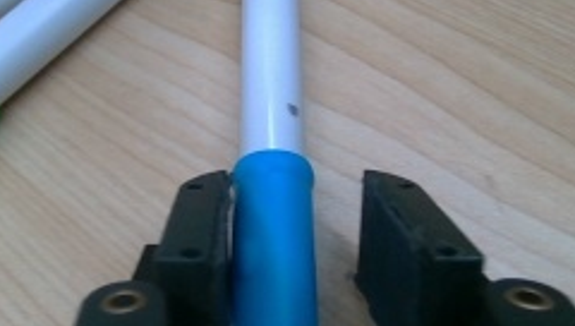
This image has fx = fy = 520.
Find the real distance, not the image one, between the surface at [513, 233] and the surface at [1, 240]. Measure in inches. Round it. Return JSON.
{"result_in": 4}
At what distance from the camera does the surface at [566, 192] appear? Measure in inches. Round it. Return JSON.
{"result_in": 5}
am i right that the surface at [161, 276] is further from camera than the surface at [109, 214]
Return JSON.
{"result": false}
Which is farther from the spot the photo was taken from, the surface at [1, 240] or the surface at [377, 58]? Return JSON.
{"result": "surface at [377, 58]"}
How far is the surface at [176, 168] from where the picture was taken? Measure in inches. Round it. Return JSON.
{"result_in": 5}
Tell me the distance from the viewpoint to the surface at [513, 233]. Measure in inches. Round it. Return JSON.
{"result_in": 5}
